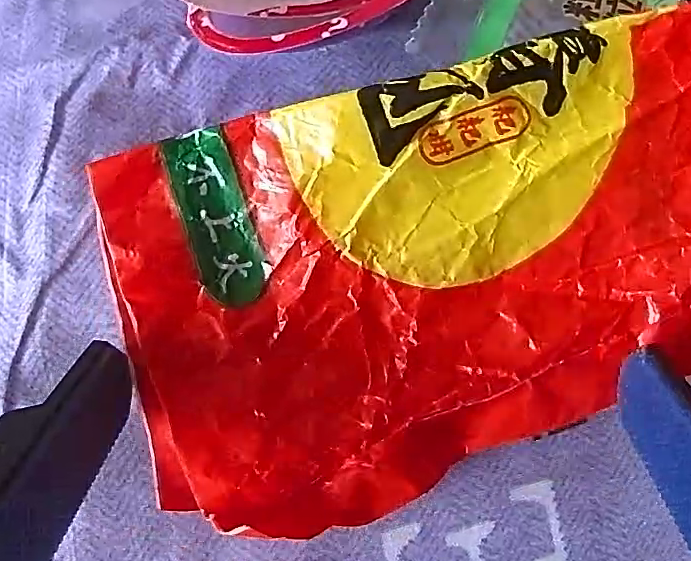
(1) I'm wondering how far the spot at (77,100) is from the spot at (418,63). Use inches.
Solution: Around 3.4 in, point to point.
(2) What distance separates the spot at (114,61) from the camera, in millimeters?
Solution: 140 mm.
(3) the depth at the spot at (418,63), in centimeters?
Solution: 14.4 cm.
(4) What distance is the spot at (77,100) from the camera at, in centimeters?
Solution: Roughly 13.7 cm.
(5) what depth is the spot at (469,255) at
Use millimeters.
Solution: Its depth is about 105 mm.
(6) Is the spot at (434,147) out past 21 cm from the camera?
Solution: No.
